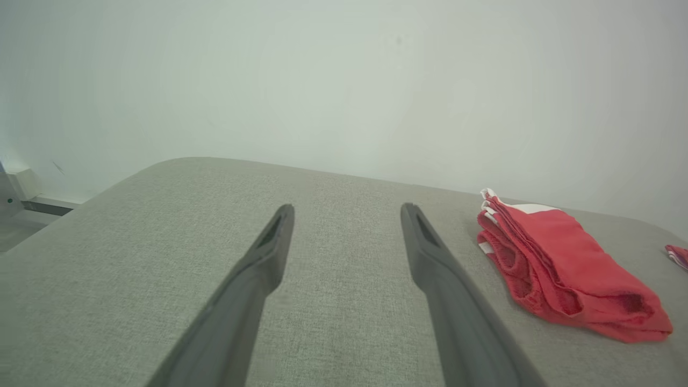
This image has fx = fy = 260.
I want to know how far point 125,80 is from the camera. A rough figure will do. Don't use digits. fifty-eight centimetres
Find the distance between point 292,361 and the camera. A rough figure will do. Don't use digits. nineteen centimetres
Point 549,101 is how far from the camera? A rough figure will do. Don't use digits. fifty-eight centimetres
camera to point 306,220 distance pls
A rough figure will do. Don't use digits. thirty-three centimetres
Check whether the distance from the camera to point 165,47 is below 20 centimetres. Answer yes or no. no
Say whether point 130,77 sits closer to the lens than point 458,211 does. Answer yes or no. no
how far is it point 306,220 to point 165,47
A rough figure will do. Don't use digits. fifty-five centimetres
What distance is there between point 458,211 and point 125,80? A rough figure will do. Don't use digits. seventy-seven centimetres
